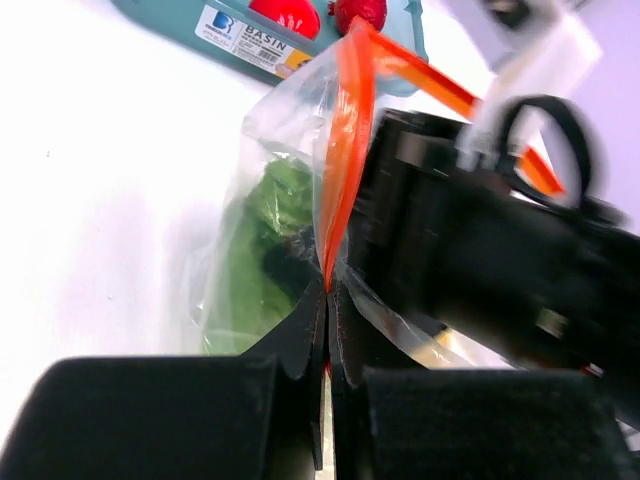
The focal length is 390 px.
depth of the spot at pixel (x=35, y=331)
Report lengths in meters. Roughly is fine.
Estimated at 0.24 m.
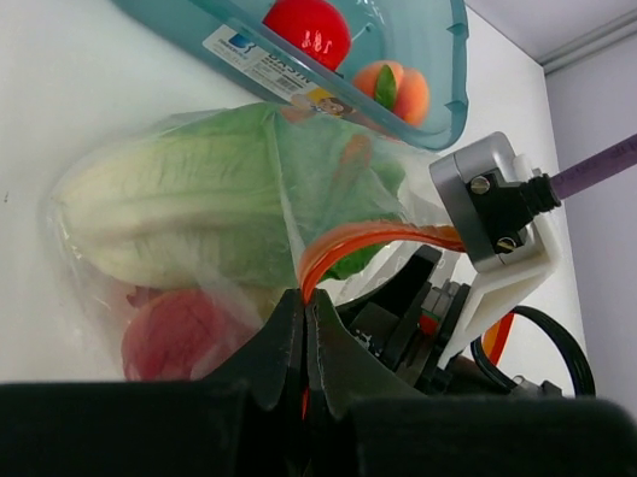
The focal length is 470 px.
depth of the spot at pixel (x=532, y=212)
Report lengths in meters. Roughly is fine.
Estimated at 0.14 m.
